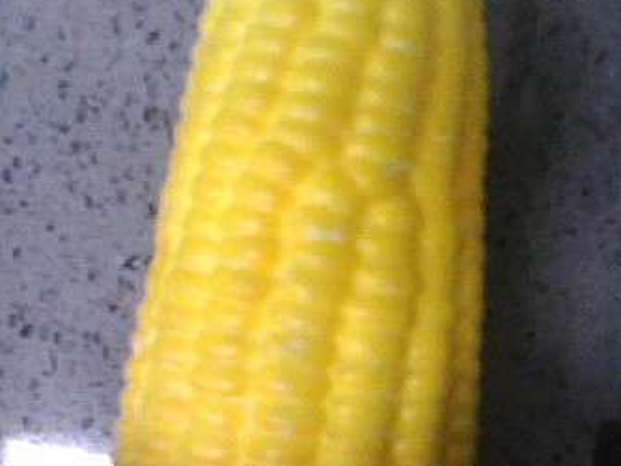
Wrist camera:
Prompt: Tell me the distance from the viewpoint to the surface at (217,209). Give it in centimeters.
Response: 11.1

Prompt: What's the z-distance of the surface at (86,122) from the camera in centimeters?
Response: 16.1

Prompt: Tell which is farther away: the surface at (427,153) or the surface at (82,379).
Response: surface at (82,379)

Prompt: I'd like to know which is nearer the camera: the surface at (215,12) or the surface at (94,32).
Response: surface at (215,12)

